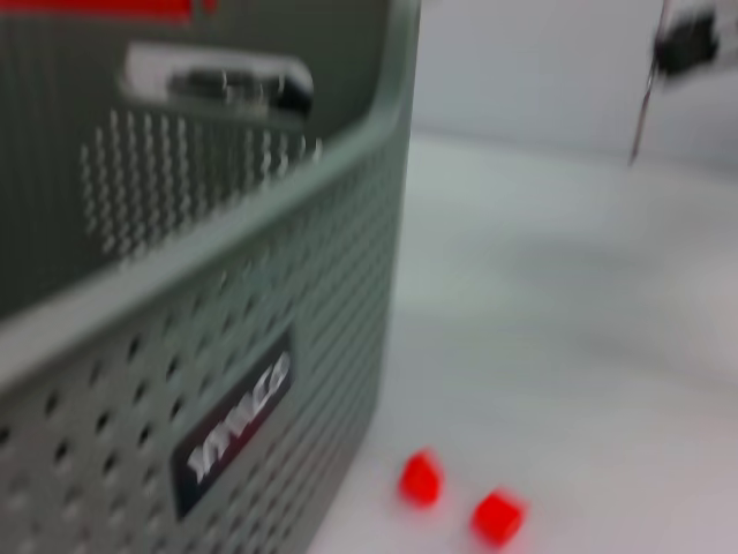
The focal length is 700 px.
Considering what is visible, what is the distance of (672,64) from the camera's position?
323 millimetres

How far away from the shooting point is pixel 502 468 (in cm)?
32.9

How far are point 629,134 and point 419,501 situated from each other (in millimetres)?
599

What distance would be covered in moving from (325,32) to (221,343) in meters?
0.197

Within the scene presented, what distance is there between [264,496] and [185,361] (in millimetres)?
74

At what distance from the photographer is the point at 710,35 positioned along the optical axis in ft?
1.045

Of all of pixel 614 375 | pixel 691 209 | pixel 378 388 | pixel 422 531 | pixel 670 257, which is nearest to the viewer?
pixel 422 531

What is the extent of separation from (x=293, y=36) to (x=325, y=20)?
0.75 inches

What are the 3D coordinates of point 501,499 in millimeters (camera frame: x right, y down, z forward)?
(58, 91, 294)

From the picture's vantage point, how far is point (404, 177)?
0.301 meters

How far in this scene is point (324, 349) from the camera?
0.237 meters

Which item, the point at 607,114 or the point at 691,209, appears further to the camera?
the point at 607,114

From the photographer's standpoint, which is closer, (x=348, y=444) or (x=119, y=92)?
(x=348, y=444)

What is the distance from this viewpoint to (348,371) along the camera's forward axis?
0.273 metres

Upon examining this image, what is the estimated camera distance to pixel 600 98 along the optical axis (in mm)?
773

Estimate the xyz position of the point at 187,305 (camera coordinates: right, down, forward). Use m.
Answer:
(-0.037, 0.005, 0.151)

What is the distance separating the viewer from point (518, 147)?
825 mm

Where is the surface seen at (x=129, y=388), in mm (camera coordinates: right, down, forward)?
(-46, 21, 140)

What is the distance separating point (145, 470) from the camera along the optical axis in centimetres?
15.1

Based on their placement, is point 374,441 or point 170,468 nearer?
point 170,468

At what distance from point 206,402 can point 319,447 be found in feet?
0.308

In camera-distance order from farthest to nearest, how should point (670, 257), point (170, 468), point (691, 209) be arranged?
point (691, 209), point (670, 257), point (170, 468)

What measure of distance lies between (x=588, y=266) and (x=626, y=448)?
0.698ft
